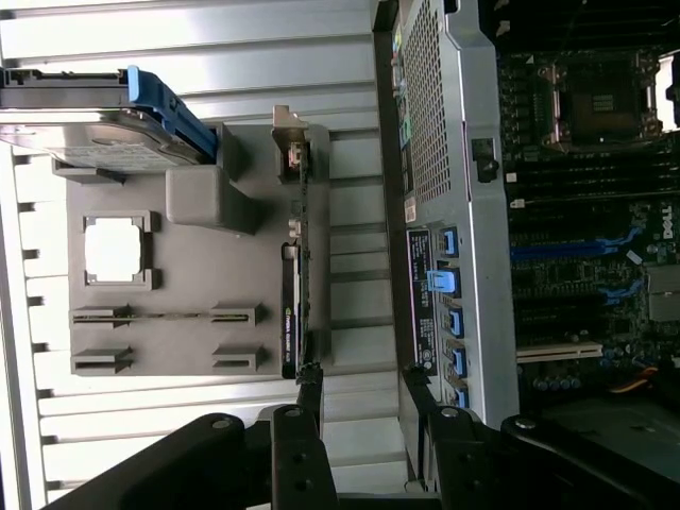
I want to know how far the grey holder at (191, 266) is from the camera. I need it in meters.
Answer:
0.347 meters
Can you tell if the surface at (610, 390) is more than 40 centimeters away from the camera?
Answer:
no
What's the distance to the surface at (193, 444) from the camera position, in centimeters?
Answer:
9.0 centimeters
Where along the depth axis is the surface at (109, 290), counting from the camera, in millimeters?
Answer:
333 millimeters
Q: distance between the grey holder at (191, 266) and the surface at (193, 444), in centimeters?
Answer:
27.5 centimeters
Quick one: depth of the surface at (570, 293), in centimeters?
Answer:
33.9 centimeters
